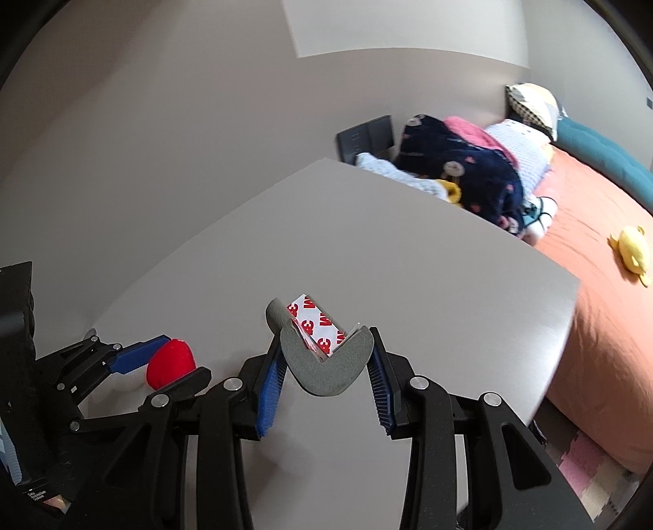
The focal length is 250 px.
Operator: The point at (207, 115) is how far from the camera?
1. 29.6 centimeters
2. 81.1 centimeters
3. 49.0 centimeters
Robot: 1.
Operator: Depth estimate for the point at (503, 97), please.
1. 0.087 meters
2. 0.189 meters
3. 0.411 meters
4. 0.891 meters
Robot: 4.
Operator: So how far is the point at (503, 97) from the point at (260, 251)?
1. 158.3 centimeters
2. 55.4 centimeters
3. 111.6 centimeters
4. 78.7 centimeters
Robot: 1.
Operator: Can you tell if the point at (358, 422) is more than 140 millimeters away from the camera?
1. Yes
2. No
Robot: 1.
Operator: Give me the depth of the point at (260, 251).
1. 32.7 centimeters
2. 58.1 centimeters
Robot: 1.
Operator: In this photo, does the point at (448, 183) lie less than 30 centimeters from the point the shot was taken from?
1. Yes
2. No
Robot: 2.
